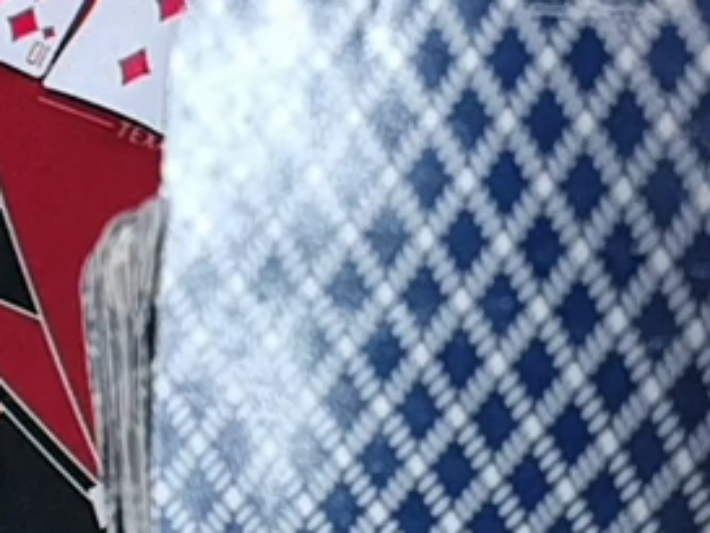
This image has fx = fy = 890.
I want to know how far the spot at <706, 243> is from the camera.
roughly 3.9 centimetres
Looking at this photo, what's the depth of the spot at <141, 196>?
roughly 27.9 centimetres
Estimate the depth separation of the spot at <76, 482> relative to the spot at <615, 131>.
roughly 21.4 centimetres
